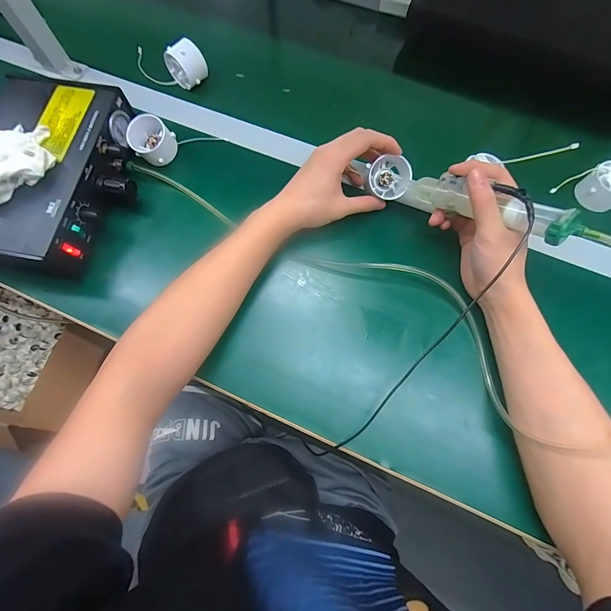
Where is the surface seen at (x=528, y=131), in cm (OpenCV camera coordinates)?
(38.9, -30.4, 56.3)

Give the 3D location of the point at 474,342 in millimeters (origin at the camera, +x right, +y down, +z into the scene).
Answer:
(185, 40, 353)

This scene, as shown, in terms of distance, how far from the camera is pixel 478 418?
338 millimetres

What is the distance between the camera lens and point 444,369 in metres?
0.353

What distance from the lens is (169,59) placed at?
0.463 m

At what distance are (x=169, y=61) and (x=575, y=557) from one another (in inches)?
28.49

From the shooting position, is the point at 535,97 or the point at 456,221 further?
the point at 535,97

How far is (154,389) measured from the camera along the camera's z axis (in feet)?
0.995

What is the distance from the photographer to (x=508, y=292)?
32.1 cm

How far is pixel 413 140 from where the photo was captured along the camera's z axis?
63.1 centimetres

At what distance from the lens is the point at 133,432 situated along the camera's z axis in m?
0.291

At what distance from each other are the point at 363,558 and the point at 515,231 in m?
0.387

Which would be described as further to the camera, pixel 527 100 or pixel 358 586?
pixel 527 100

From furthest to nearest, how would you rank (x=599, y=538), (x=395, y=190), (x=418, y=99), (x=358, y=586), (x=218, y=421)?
(x=418, y=99) → (x=218, y=421) → (x=395, y=190) → (x=358, y=586) → (x=599, y=538)

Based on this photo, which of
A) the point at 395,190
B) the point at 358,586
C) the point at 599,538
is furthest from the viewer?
the point at 395,190

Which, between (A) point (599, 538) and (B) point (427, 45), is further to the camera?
(B) point (427, 45)

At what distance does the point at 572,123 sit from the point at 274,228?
1.767 ft

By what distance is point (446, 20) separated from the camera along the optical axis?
1.692ft

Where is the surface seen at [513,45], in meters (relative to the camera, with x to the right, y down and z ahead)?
(0.333, -0.417, 0.516)

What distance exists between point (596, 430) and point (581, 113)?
51.2 centimetres

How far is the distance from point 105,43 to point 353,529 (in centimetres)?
109.2

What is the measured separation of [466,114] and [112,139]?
586mm

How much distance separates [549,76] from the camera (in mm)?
517
